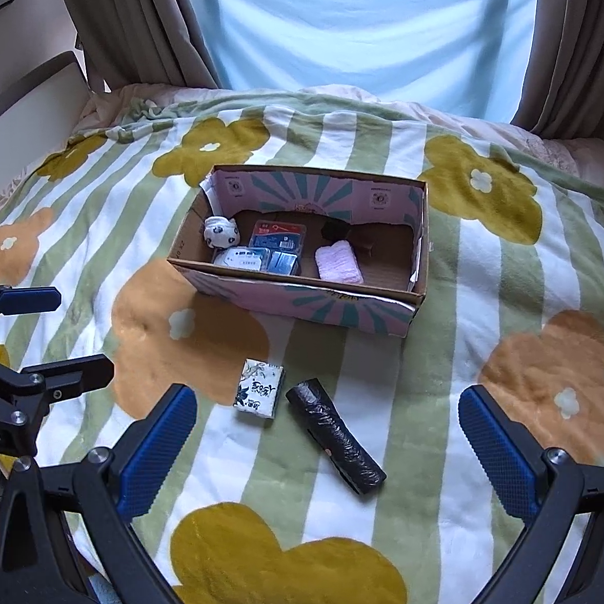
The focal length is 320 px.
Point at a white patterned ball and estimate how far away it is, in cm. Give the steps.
Position in the image: (221, 232)
Endpoints: (216, 215), (225, 249)
Size in the image = sqrt((225 - 216)**2 + (249 - 215)**2) = 35 px
True size ~ 4.9 cm
Depth = focal length * true size / size in the image = 320 * 4.9 / 35 = 44.8 cm
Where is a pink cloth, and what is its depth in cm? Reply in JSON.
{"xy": [338, 262], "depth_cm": 41.1}
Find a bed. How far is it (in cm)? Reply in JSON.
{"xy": [556, 266], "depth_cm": 38.3}
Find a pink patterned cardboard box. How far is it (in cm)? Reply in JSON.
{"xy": [304, 302], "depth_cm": 36.9}
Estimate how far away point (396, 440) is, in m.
0.321
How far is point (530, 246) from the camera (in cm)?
41.5
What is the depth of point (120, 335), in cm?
39.4
